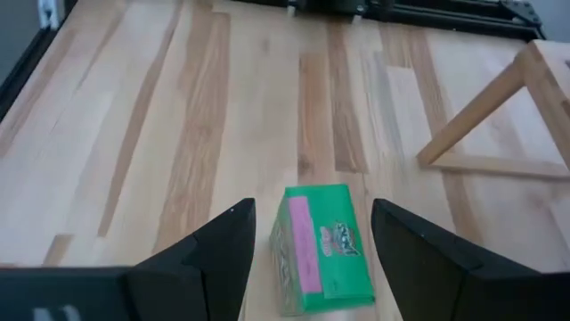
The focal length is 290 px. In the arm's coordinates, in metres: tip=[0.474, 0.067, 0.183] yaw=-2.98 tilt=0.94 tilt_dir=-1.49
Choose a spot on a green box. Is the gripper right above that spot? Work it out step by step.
Green box: at (323, 277)
Where the gripper would land: (296, 256)
Gap right in the picture ≈ 0.014 m
Gap up in the picture ≈ -0.011 m
Picture right, in the arm's axes = (cos(yaw), sin(yaw)) = (cos(-2.98), sin(-2.98)) = (-0.987, -0.161)
Picture up, in the arm's axes = (-sin(yaw), cos(yaw)) = (0.161, -0.987)
Move = gap right × picture right + gap up × picture up = 0.014 × (-0.987, -0.161) + (-0.011) × (0.161, -0.987) = (-0.016, 0.009) m
Target = tip + move = (0.474, 0.067) + (-0.016, 0.009) = (0.458, 0.076) m
Length of the move = √((-0.016)² + 0.009²) = 0.018 m
Lined up (within 0.02 m)? 0.018 < 0.02, so yes
